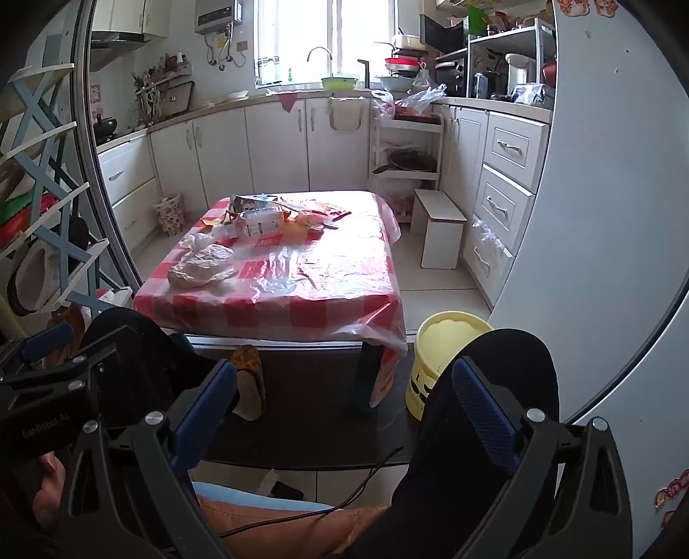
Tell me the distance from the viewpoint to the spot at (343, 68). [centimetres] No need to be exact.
Close to 153 centimetres.
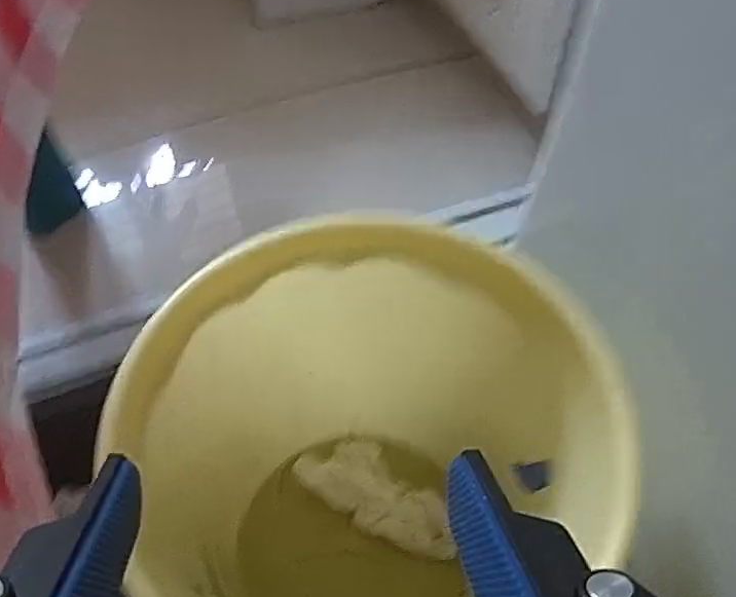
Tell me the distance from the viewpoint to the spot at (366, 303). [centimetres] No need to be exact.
Close to 32 centimetres.
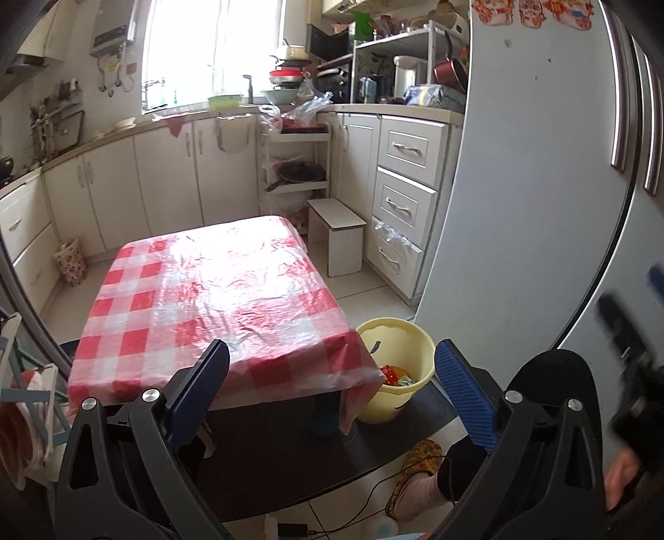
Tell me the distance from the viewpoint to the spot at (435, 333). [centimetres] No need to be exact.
Close to 69 centimetres.
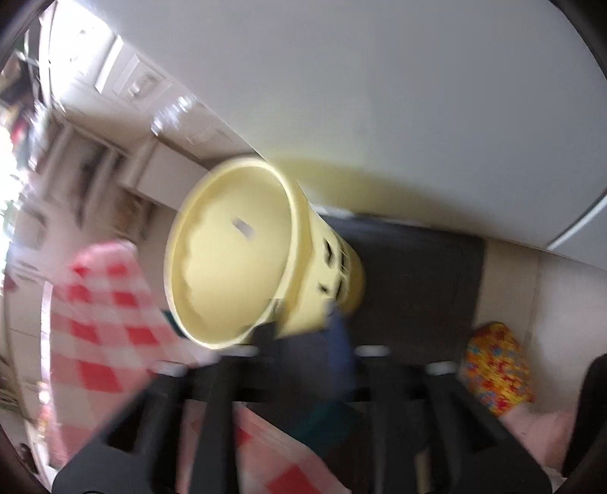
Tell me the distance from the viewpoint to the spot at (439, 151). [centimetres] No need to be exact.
Close to 16 centimetres.
